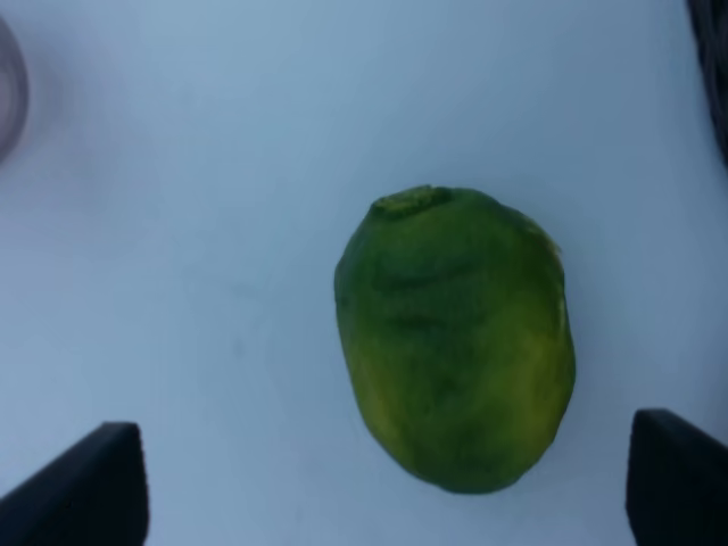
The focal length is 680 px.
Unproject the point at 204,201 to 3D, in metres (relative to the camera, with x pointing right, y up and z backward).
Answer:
(-0.052, 0.025, -0.225)

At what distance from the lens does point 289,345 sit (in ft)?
0.77

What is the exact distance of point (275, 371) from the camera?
235 mm

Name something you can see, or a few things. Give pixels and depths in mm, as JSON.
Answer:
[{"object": "green fruit", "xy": [454, 341], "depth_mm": 190}]

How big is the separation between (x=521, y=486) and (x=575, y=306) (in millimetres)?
68

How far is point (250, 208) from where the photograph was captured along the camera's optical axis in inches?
8.91

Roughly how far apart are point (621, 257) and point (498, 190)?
0.164ft

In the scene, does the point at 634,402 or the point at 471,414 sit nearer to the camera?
the point at 471,414

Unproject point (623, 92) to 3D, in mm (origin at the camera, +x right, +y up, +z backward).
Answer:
(86, 61, -226)

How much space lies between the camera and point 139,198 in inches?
8.73

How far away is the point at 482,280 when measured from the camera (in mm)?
192

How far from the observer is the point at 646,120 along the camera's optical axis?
22.9 centimetres

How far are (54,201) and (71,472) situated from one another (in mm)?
145

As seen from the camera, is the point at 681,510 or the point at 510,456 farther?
the point at 510,456

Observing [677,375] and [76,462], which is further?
[677,375]

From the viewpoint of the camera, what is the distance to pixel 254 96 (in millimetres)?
219

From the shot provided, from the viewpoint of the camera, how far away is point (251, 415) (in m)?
0.24

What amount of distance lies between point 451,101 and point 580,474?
14.1cm
